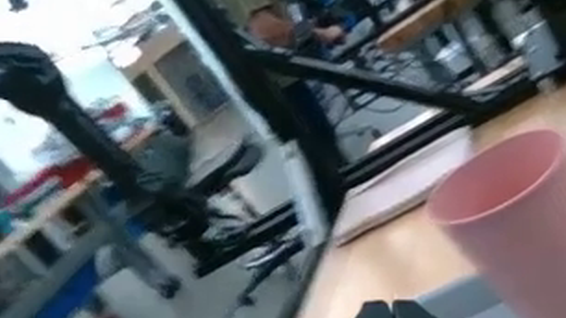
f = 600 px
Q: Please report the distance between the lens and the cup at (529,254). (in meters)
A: Around 0.284 m.
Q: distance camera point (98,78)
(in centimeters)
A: Around 527.4 cm.
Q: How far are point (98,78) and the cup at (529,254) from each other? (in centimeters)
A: Around 530.1 cm.
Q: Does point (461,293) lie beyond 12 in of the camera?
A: Yes.
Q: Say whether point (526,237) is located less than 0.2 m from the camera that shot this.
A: No.
